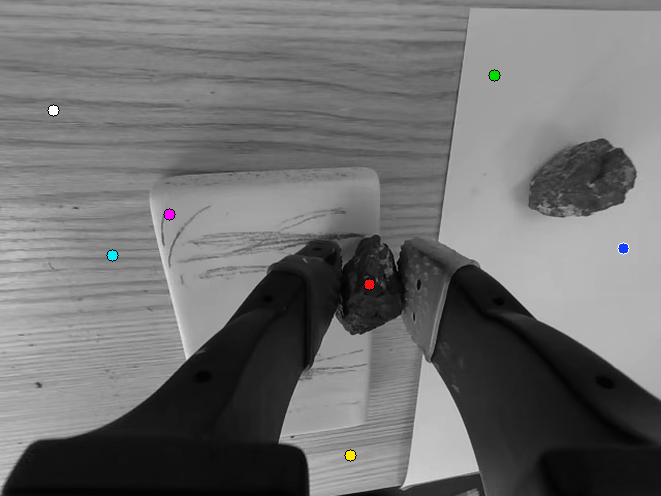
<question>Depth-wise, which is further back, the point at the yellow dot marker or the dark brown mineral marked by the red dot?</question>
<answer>The point at the yellow dot marker.</answer>
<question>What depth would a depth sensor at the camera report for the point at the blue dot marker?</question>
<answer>6 inches.</answer>
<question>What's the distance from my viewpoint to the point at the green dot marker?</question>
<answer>5 inches.</answer>
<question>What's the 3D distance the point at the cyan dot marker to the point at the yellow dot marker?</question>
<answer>5 inches.</answer>
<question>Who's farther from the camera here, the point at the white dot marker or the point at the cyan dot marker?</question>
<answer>The point at the cyan dot marker.</answer>
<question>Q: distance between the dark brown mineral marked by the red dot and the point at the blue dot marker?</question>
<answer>4 inches.</answer>
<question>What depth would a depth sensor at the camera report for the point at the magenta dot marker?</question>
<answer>4 inches.</answer>
